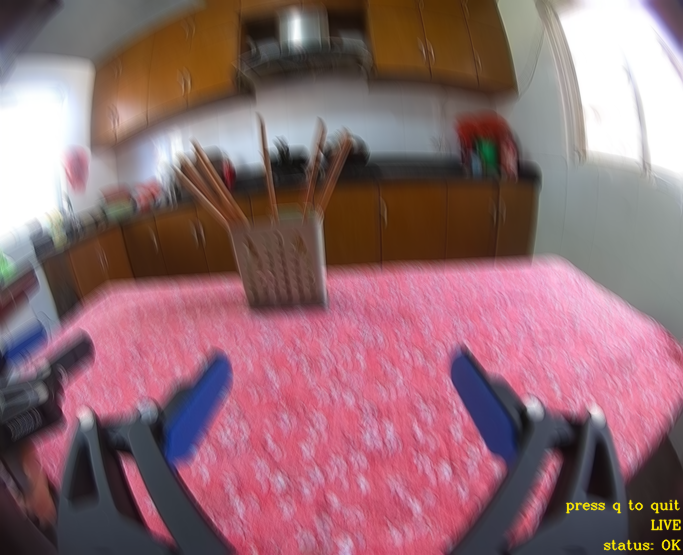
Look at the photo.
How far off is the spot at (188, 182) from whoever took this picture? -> about 0.28 m
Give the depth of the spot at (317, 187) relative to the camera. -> about 1.47 m
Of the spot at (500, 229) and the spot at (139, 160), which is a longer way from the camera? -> the spot at (139, 160)
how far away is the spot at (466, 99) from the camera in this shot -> about 1.69 m
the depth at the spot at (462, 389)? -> about 0.09 m
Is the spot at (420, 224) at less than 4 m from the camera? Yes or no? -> yes
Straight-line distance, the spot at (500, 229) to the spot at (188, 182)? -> about 1.82 m
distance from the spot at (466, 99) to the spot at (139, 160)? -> about 3.07 m
